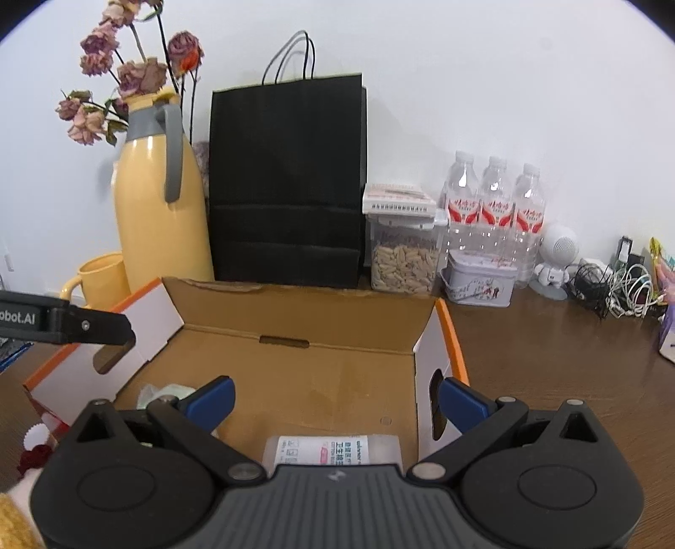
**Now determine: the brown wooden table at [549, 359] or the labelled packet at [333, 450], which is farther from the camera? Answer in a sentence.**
That's the brown wooden table.

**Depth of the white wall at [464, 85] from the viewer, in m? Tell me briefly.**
Somewhere near 0.414 m.

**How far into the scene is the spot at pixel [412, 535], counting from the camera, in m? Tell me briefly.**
About 0.039 m.

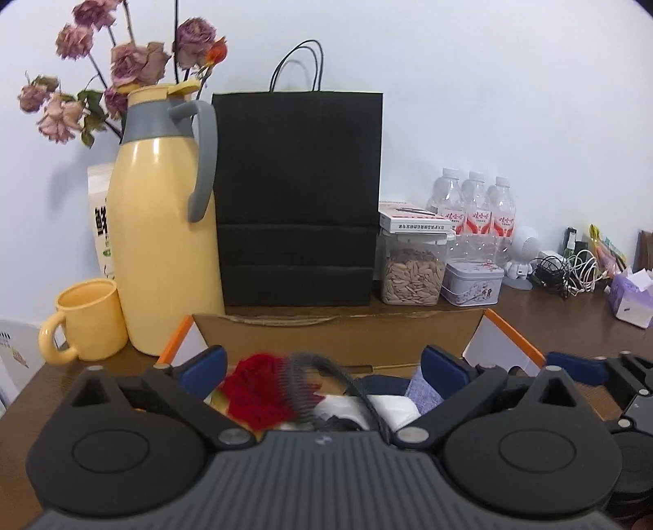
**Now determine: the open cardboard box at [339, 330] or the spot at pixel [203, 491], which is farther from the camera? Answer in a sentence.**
That's the open cardboard box at [339, 330].

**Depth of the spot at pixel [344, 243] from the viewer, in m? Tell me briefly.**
Somewhere near 0.450 m.

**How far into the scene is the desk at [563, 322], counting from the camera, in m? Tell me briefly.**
About 0.417 m.

